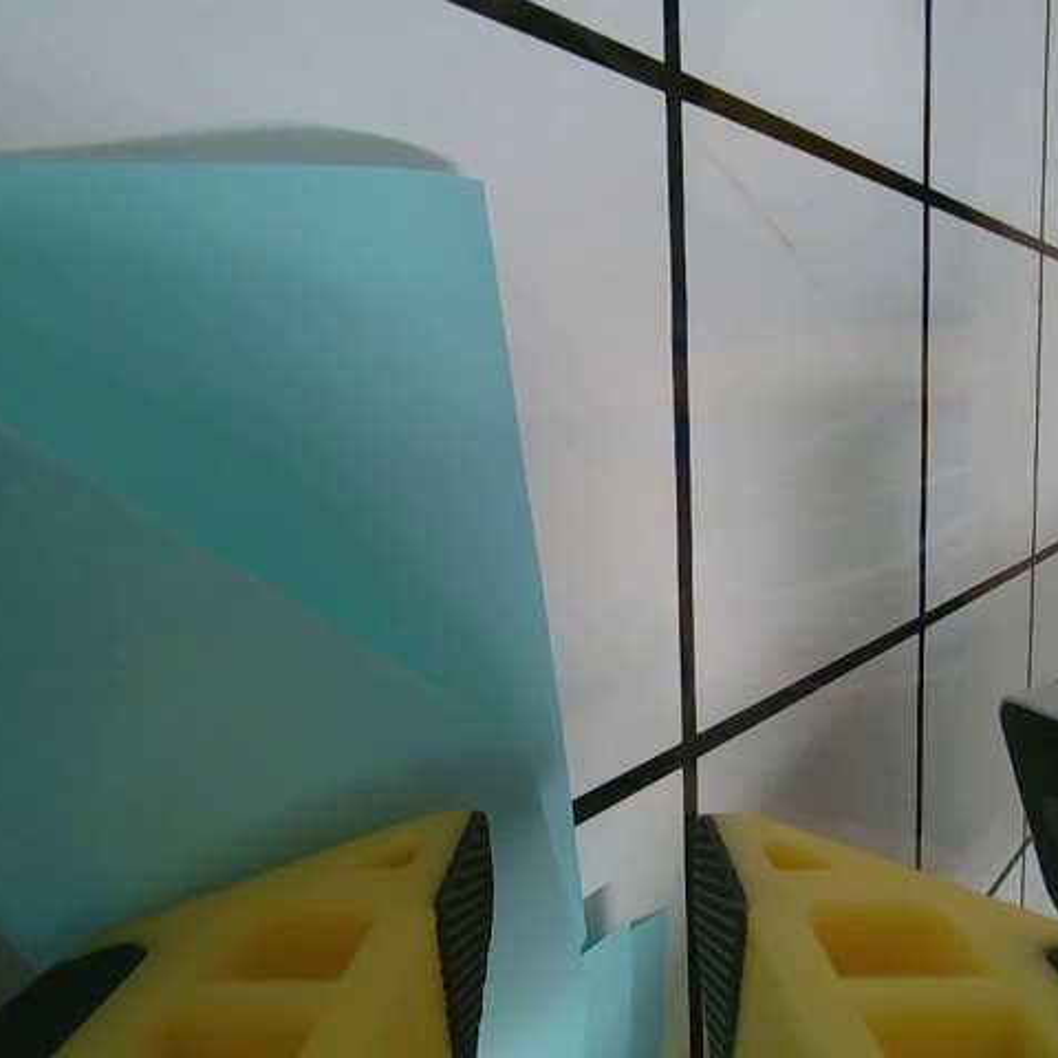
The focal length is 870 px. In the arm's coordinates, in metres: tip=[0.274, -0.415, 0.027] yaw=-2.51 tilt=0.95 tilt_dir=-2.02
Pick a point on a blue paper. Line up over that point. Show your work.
Blue paper: at (258, 347)
Where the gripper would land: (480, 812)
Gap right in the image ≈ -0.027 m
Gap up in the image ≈ 0.052 m
Image right, in the arm's axes = (cos(yaw), sin(yaw)) = (cos(-2.51), sin(-2.51)) = (-0.807, -0.590)
Image up, in the arm's axes = (-sin(yaw), cos(yaw)) = (0.590, -0.807)
Move = gap right · image right + gap up · image up = -0.027 · (-0.807, -0.590) + 0.052 · (0.590, -0.807) = (0.052, -0.026) m
New position = tip + move = (0.274, -0.415) + (0.052, -0.026) = (0.326, -0.441) m
Distance to move = √(0.052² + (-0.026)²) = 0.058 m
Lined up to begin with (within 0.02 m)? 0.058 ≥ 0.02, so no
